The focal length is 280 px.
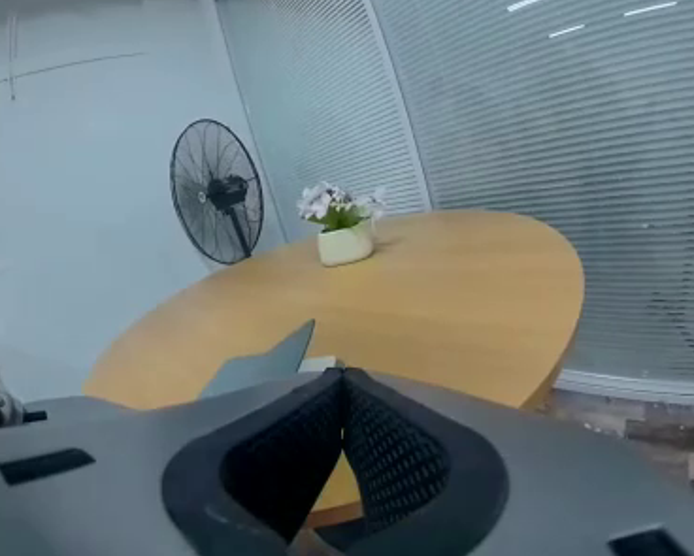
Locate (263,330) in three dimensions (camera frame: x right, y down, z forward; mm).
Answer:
(-127, 83, 431)

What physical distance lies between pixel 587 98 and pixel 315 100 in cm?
104.0

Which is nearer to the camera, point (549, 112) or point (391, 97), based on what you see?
point (549, 112)

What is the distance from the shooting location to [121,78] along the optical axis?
1.172 m

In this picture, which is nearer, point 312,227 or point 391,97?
point 391,97

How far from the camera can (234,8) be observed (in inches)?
45.63

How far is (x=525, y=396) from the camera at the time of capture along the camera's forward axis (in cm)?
19.7

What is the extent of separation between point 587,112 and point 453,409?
856 millimetres

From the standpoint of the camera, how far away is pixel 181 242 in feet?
5.116

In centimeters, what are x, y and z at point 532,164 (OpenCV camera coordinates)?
(53.7, -30.6, 68.8)

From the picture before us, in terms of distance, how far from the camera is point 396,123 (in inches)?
35.95

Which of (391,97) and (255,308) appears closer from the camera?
(255,308)

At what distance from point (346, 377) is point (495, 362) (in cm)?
18.8

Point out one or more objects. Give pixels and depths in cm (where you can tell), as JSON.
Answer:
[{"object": "standing fan", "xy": [223, 189], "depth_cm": 135.7}, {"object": "notebook", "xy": [263, 359]}]

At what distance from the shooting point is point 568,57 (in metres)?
0.477

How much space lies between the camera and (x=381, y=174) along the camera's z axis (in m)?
1.069

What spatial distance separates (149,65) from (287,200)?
127.9 centimetres

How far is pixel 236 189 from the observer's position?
138.8cm
